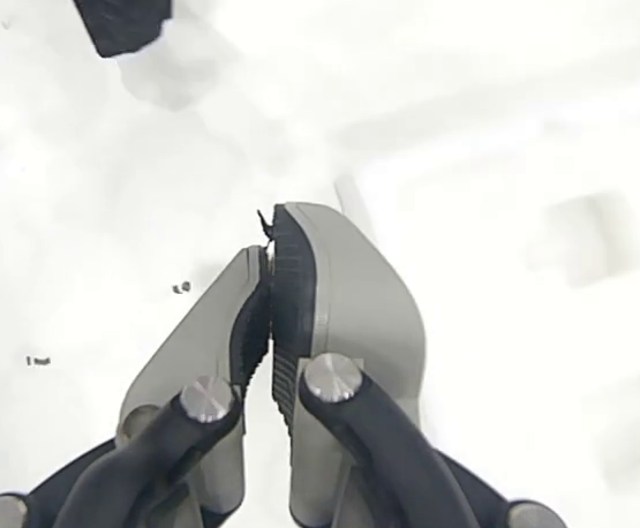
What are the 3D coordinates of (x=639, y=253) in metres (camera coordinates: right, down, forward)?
(0.158, -0.005, 0.278)

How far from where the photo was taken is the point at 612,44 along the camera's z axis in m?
0.311

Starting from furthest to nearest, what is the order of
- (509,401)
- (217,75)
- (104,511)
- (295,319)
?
1. (217,75)
2. (509,401)
3. (295,319)
4. (104,511)

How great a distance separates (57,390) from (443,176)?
0.726 ft

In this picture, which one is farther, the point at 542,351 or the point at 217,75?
the point at 217,75

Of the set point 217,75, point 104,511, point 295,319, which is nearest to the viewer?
point 104,511

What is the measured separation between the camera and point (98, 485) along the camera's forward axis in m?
0.072

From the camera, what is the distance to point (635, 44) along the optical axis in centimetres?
31.1

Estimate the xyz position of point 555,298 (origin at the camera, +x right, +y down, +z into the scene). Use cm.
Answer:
(11.3, 1.7, 27.1)

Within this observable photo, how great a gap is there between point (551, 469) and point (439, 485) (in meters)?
0.221

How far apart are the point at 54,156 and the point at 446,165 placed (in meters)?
0.202

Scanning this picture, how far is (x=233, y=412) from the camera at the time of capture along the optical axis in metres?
0.084

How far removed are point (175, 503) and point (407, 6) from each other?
29.5 cm

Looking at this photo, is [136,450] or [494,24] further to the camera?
[494,24]

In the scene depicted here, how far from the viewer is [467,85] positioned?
30.5 cm

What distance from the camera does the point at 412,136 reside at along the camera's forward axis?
0.301 m

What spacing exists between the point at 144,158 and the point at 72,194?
1.67 inches

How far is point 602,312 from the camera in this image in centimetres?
27.4

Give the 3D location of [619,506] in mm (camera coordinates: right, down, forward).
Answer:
(143, 117, 268)

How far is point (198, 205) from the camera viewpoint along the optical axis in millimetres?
289

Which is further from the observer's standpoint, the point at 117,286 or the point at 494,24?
the point at 494,24

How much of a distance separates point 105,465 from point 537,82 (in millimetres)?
305

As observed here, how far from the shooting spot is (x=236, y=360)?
100mm
